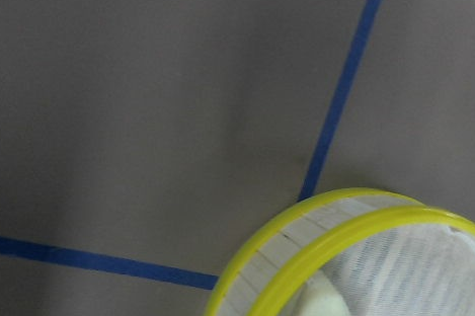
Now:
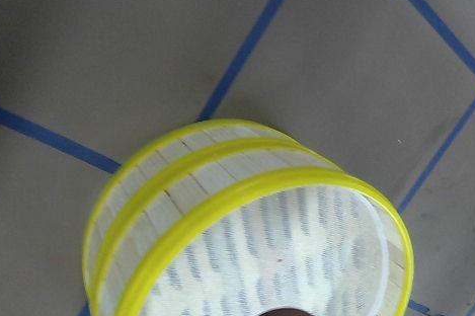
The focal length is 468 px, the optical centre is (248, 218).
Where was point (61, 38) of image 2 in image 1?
[132, 160]
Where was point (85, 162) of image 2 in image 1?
[181, 283]
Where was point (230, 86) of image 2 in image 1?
[322, 160]
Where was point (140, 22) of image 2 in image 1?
[212, 119]
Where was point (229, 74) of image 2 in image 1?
[319, 147]
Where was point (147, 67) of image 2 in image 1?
[228, 164]
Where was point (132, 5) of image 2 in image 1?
[200, 104]
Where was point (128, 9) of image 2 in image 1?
[197, 109]
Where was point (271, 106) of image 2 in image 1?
[373, 170]
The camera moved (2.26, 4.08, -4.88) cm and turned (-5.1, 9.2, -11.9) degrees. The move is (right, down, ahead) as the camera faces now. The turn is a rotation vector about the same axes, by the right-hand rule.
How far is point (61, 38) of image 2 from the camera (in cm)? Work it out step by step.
Match in image 1: (132, 160)
Lens distortion: small
Without the rotation = (132, 160) rotated by (5.1, -9.2, 11.9) degrees = (66, 80)
Disparity in y = 80 - 38 = 42 px
Pixels from centre = 80 - 218 = -138 px
Depth = (focal length * move down - pixels from centre * move ahead) / disparity = (468 * 4.08 - (-138) * (-4.88)) / 42 = (1909.44 - 673.44) / 42 = 1236 / 42 = 29.4 cm
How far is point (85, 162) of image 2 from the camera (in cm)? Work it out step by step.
Match in image 1: (181, 283)
Lens distortion: small
Without the rotation = (181, 283) rotated by (5.1, -9.2, 11.9) degrees = (95, 219)
Disparity in y = 219 - 162 = 57 px
Pixels from centre = 219 - 218 = 1 px
Depth = (focal length * move down - pixels from centre * move ahead) / disparity = (468 * 4.08 - 1 * (-4.88)) / 57 = (1909.44 - (-4.88)) / 57 = 1914.32 / 57 = 33.6 cm
